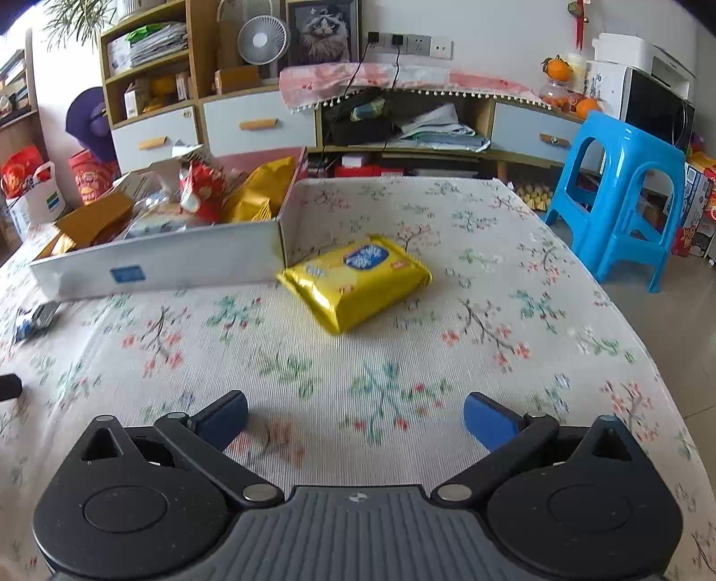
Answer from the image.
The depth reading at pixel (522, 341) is 18cm.
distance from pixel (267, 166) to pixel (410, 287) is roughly 17cm
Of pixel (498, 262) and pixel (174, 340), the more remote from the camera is pixel (498, 262).
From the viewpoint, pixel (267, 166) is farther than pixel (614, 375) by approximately 10cm.
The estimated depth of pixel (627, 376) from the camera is 15cm.
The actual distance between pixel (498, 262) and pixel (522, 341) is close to 9cm.
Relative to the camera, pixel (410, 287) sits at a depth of 20cm.
